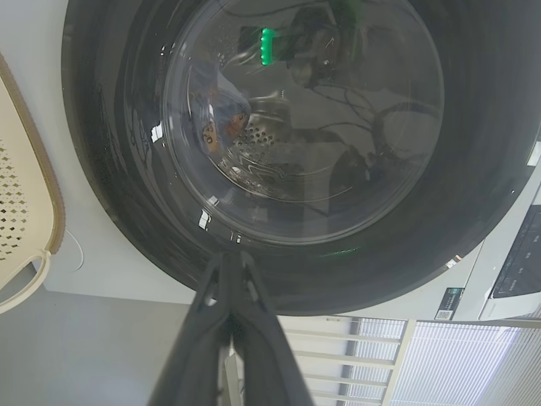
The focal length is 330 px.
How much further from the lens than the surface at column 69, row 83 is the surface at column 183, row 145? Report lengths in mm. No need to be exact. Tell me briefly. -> About 63 mm.
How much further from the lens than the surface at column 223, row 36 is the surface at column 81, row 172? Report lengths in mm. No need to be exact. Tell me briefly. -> About 79 mm.
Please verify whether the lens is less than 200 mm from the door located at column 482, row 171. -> no
